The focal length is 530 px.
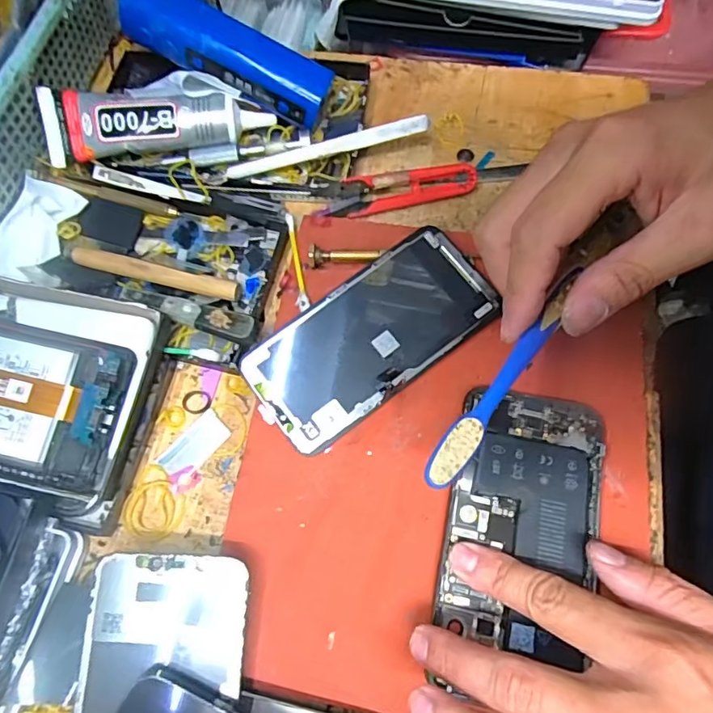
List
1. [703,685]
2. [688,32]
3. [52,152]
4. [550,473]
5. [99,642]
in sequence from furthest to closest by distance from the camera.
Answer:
1. [688,32]
2. [52,152]
3. [550,473]
4. [99,642]
5. [703,685]

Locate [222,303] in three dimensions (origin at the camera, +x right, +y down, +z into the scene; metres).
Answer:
(-0.078, -0.031, 0.307)

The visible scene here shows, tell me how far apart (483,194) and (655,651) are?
0.840 ft

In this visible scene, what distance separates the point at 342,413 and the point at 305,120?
0.625ft

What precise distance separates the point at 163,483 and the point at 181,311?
0.093m

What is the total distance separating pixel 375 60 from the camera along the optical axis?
37.5 cm

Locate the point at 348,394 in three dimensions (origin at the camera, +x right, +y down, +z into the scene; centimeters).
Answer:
(-0.5, 2.1, 28.3)

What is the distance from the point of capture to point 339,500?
0.268 m

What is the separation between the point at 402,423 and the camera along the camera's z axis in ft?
0.919

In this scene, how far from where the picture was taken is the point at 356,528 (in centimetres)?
26.3

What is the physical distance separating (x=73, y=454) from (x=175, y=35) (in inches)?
9.70

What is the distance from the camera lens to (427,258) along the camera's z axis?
0.997 ft

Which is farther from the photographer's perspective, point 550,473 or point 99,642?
point 550,473

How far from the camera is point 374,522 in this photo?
0.864ft

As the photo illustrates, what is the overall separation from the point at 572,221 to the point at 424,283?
0.358ft

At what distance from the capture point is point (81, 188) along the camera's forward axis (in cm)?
32.3

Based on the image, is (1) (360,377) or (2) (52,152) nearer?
(1) (360,377)

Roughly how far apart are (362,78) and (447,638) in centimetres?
34.1

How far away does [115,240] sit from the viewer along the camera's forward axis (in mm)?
319

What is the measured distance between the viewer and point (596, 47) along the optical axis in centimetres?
40.5

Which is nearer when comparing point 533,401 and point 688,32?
point 533,401

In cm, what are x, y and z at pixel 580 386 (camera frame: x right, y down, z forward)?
(12.0, 1.6, 28.2)

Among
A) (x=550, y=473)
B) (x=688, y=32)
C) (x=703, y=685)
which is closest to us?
(x=703, y=685)
